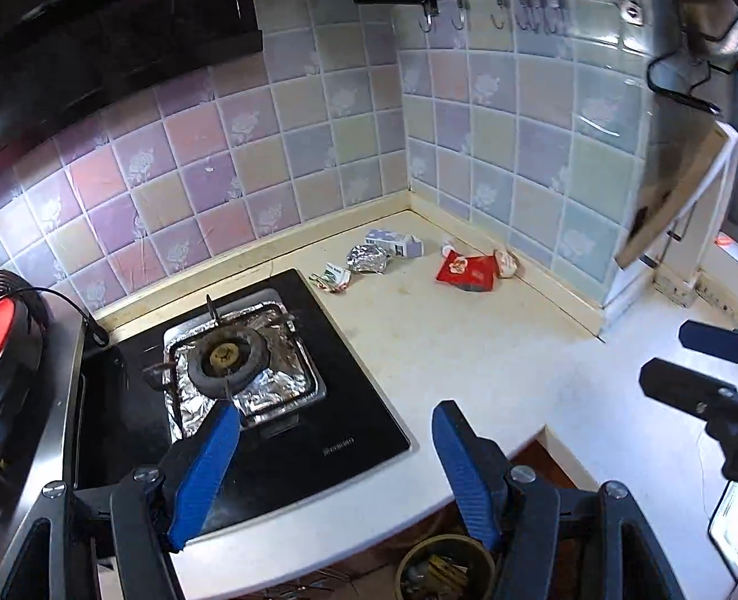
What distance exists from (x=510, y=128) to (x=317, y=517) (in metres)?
0.612

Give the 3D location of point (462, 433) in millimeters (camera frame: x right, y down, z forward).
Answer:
(29, 40, 97)

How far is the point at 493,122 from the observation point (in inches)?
19.84

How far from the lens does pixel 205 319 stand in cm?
56.6

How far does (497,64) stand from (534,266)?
0.346 m

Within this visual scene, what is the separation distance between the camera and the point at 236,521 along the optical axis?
321 mm

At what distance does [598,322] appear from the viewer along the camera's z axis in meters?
0.469

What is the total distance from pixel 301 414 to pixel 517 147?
0.519 metres

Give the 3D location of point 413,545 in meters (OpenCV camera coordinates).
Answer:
(0.126, 0.615, 0.714)

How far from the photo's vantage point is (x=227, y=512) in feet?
1.079

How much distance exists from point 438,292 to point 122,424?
1.878 ft

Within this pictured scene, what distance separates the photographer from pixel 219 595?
0.253 meters

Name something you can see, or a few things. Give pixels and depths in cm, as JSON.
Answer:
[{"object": "cream worktop", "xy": [460, 351], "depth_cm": 49.3}]

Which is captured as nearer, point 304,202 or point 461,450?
point 461,450

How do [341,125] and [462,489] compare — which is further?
[341,125]

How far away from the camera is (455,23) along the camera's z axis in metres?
0.441

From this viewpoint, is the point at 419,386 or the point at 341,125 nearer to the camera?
the point at 419,386

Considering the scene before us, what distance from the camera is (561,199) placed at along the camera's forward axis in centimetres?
46.0
